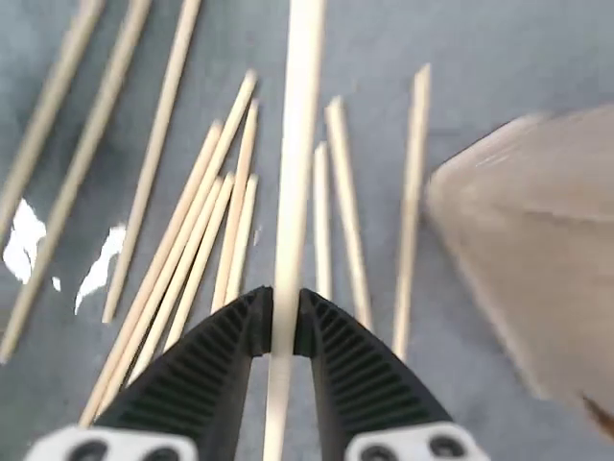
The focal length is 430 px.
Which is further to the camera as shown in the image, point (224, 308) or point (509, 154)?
point (509, 154)

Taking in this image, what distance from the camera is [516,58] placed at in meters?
0.21

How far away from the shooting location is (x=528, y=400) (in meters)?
0.24

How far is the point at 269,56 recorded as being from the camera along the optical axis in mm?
204

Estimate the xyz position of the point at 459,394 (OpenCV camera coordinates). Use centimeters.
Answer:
(7.7, 8.9, 23.6)

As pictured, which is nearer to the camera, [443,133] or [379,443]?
[379,443]

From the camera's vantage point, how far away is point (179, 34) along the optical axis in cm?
19.7

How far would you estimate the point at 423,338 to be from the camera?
23.1 centimetres

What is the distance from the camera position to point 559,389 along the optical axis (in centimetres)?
19.7

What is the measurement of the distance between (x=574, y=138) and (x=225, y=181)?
14.5cm

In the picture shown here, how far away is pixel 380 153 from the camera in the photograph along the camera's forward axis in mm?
215

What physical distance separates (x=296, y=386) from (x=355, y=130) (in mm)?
136

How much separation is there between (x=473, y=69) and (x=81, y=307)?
0.741 ft

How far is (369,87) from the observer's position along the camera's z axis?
20.9 centimetres

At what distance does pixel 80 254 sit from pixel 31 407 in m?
0.09

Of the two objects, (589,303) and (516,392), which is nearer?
(589,303)

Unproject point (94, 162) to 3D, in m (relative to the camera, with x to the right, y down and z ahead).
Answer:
(-0.106, -0.032, 0.207)

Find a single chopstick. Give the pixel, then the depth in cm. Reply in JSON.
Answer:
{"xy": [299, 144], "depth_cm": 10.9}
